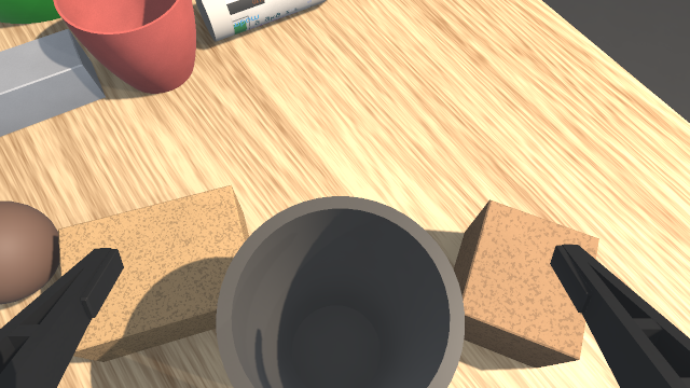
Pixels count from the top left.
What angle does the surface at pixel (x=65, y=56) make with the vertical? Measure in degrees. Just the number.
90
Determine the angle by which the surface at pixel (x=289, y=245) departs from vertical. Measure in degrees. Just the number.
1
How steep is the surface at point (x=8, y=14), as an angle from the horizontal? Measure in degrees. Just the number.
69
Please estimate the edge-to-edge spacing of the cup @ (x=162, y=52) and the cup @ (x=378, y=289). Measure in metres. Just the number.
0.17
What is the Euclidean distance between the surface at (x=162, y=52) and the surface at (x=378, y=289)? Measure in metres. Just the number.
0.20
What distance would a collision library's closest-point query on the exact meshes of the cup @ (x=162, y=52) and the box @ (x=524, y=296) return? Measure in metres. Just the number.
0.21
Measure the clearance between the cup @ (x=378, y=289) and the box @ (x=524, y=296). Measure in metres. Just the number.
0.02
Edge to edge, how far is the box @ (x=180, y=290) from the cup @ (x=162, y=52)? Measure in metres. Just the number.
0.10
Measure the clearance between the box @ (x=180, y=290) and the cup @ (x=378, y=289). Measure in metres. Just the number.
0.01
